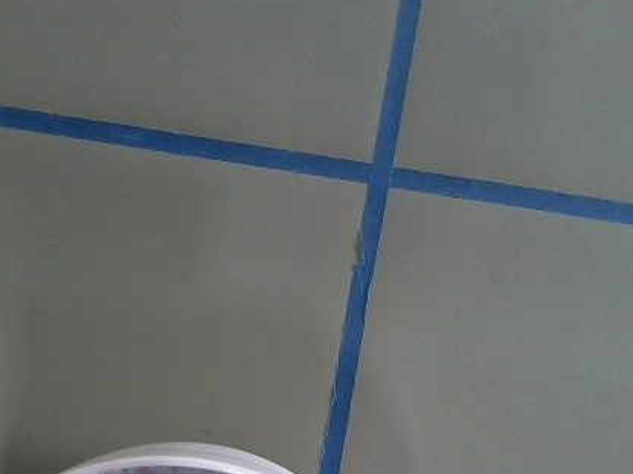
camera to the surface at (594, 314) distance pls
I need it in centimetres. 35.4 cm
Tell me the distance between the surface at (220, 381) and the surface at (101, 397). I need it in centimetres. 6.0 cm
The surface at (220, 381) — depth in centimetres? 34.8 cm
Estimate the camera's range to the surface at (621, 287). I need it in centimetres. 35.4 cm
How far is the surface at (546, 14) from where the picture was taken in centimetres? 34.5 cm
